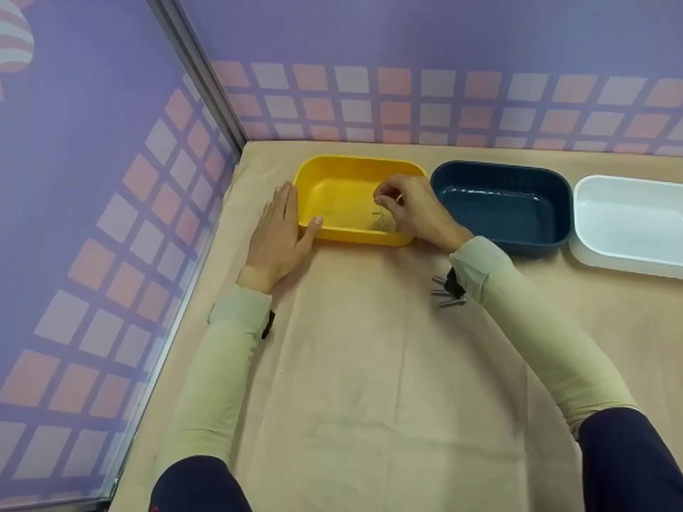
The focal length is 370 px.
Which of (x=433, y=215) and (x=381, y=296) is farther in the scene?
(x=381, y=296)

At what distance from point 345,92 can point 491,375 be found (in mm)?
568

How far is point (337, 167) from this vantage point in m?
0.751

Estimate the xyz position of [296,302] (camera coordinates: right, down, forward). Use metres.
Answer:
(-0.076, 0.080, 0.657)

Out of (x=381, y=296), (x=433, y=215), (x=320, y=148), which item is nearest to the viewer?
(x=433, y=215)

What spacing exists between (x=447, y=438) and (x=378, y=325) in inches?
7.79

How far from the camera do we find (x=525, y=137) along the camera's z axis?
2.325ft

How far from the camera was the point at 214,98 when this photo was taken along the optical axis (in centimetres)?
76.8

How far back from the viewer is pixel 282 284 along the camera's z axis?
682 mm

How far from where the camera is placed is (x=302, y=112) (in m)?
0.786

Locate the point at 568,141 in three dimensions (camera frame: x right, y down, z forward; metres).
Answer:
(0.449, -0.228, 0.693)

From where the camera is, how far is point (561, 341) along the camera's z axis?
0.393 m

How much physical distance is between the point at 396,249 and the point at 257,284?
252 mm

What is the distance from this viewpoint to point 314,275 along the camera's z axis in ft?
2.221

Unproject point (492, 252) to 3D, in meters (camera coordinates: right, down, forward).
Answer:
(0.197, -0.005, 0.468)

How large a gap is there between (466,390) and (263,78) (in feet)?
2.163

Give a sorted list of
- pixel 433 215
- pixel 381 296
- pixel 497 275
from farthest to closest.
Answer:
pixel 381 296, pixel 433 215, pixel 497 275

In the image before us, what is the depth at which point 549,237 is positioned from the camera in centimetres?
62.4

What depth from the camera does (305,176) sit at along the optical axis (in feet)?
2.503

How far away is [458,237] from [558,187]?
322 mm

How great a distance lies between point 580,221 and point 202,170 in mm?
704

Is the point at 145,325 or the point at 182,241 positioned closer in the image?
the point at 145,325
